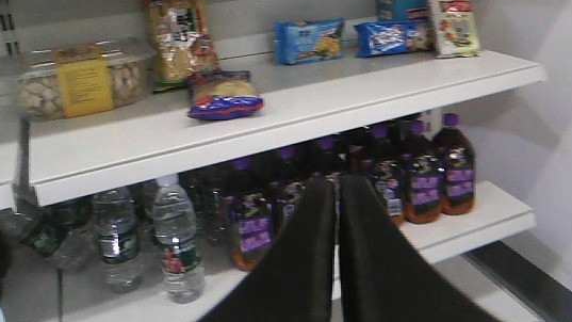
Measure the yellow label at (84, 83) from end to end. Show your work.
Real span ~ 10.5 cm
Edges: (79, 50), (89, 113)
Apparent span = sqrt((89 - 79)**2 + (113 - 50)**2) = 64 px
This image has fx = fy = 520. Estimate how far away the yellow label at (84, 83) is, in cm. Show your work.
Distance from the camera = focal length * real span / apparent span = 520 * 10.5 / 64 = 85.3 cm
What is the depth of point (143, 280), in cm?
91.7
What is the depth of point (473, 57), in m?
1.095
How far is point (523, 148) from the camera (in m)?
1.346
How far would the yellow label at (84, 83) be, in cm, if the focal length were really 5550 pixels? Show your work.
Distance from the camera = focal length * real span / apparent span = 5550 * 10.5 / 64 = 910.5 cm
